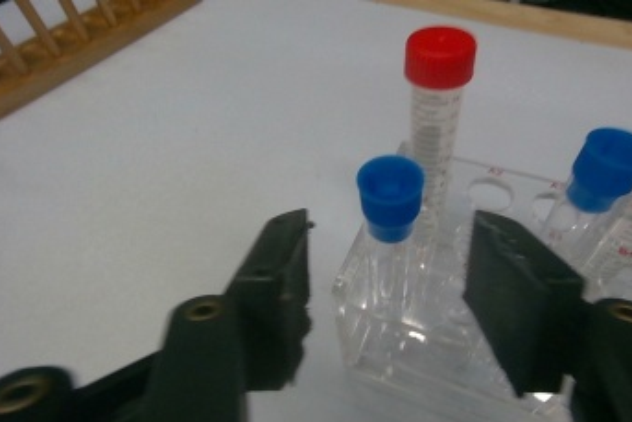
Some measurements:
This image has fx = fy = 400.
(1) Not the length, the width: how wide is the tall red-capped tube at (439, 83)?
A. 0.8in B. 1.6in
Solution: A
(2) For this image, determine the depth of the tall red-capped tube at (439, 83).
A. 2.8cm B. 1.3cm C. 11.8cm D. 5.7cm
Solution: C
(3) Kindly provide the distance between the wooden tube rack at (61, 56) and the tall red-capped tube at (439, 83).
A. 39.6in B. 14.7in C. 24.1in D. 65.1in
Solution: B
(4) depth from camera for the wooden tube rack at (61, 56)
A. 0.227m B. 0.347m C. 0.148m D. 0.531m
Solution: B
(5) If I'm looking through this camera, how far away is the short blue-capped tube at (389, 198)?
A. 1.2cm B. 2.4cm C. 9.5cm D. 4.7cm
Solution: C
